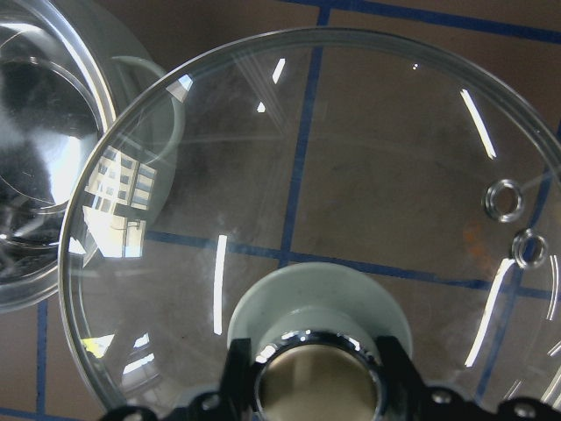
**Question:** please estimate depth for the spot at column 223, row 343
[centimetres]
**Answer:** Roughly 25.5cm.

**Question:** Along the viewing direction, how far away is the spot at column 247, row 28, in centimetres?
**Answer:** About 36.3cm.

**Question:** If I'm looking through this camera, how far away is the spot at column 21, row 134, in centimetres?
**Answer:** That's 34.6cm.

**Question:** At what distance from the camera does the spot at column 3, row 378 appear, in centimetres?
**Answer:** Somewhere near 44.7cm.

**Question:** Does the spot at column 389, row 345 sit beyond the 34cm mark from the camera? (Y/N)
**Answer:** N

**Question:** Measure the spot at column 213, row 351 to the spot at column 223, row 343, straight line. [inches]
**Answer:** 0.3in or so.

